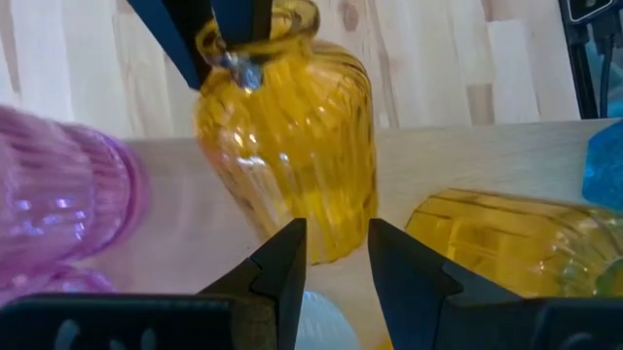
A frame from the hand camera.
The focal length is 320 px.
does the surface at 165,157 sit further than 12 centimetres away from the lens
Yep.

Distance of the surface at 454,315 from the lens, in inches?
~2.2 inches.

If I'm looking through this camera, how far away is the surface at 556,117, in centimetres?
~35.5 centimetres.

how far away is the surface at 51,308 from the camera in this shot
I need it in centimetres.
~3.4 centimetres.

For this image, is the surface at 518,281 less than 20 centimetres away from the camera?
Yep.

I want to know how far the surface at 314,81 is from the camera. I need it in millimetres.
~89 millimetres.

